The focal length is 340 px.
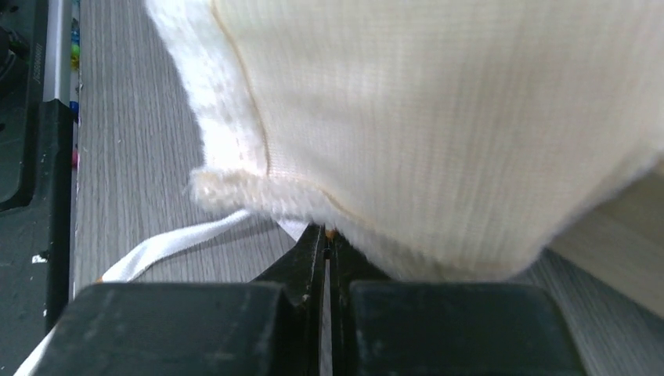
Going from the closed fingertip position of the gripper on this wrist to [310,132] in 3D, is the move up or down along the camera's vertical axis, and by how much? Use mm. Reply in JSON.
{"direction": "up", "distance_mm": 26}

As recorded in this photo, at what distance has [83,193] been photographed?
0.618 feet

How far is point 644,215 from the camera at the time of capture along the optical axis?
0.177 ft

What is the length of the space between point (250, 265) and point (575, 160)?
0.495 ft

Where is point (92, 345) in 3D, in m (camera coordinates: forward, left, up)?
(0.031, 0.022, -0.014)

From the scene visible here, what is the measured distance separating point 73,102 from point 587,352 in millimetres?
314

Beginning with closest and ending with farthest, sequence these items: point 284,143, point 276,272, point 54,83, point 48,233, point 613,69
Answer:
point 613,69 < point 284,143 < point 276,272 < point 48,233 < point 54,83

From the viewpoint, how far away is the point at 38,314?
165mm

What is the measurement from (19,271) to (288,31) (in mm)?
213

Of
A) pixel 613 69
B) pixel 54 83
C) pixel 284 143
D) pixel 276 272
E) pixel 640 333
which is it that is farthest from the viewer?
pixel 54 83

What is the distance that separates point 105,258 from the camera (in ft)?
0.570

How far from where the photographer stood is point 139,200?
0.184 m

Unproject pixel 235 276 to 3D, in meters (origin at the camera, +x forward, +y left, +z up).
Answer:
(0.165, 0.048, -0.043)

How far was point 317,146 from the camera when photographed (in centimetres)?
5.5

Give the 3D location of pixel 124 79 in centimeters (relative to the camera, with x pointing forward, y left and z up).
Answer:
(21.7, 13.6, 7.1)

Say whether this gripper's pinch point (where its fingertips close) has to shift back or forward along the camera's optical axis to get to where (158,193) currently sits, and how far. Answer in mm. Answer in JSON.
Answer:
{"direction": "forward", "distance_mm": 36}

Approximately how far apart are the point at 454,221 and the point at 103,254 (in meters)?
0.189

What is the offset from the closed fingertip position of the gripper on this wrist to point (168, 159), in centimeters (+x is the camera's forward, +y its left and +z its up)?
(4.3, 9.1, 3.4)

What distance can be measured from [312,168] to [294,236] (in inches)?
4.42

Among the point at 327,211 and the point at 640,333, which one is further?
the point at 640,333

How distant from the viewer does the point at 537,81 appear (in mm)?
36

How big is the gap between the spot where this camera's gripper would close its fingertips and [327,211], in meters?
0.089

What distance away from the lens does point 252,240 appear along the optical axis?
171mm

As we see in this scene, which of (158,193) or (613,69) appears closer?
(613,69)

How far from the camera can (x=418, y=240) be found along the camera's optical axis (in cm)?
5.2

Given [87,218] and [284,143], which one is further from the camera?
[87,218]
